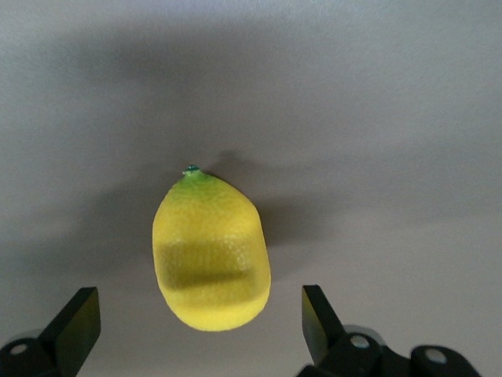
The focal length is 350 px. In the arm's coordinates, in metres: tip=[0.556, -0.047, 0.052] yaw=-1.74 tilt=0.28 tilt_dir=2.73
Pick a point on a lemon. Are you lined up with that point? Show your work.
Lemon: pixel (209, 244)
Going straight down, the gripper lands at: (201, 288)
Offset right in the image ~ 0.003 m
Offset up in the image ~ 0.019 m
Image right, in the arm's axes = (cos(yaw), sin(yaw)) = (cos(-1.74), sin(-1.74)) = (-0.168, -0.986)
Image up, in the arm's axes = (-sin(yaw), cos(yaw)) = (0.986, -0.168)
Move = offset right * image right + offset up * image up = 0.003 * (-0.168, -0.986) + 0.019 * (0.986, -0.168) = (0.018, -0.006) m
New position = tip + move = (0.556, -0.047) + (0.018, -0.006) = (0.574, -0.053) m
Distance to move = sqrt(0.018**2 + (-0.006)**2) = 0.019 m
Lined up (within 0.02 m)? 0.019 < 0.02, so yes
